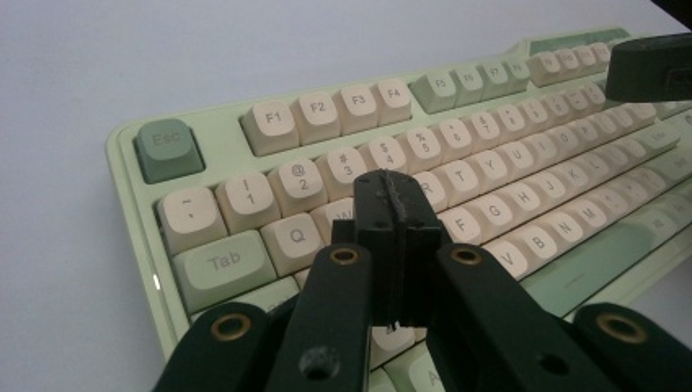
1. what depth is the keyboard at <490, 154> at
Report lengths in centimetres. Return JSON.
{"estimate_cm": 16.0}
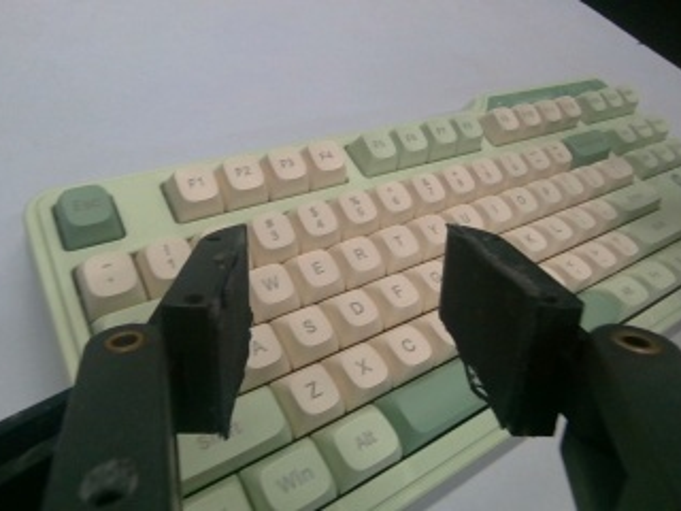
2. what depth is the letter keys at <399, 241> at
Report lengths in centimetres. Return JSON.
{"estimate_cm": 18.2}
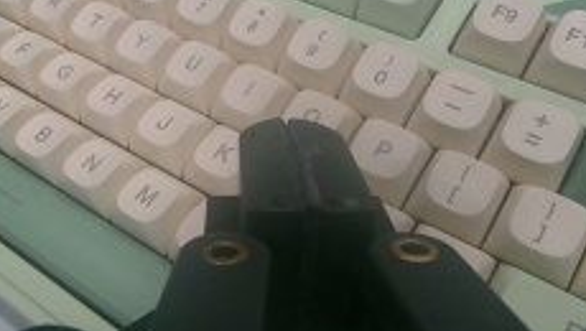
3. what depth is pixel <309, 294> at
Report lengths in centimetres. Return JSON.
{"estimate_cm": 7.9}
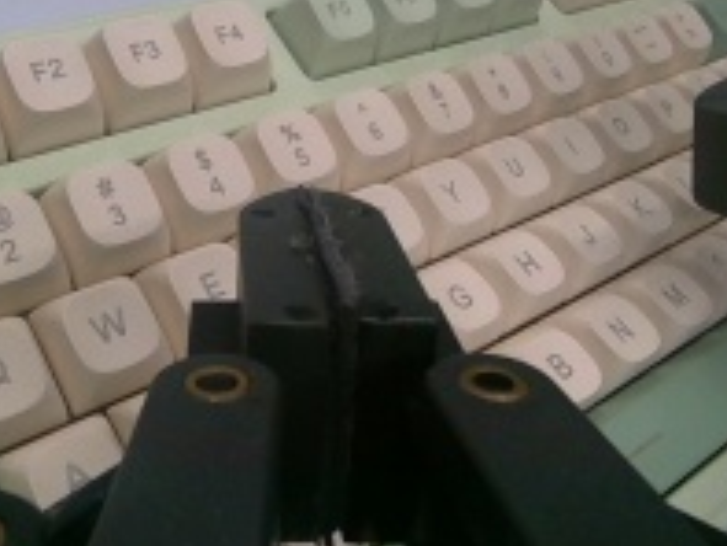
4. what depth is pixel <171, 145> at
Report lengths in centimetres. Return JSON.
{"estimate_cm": 13.5}
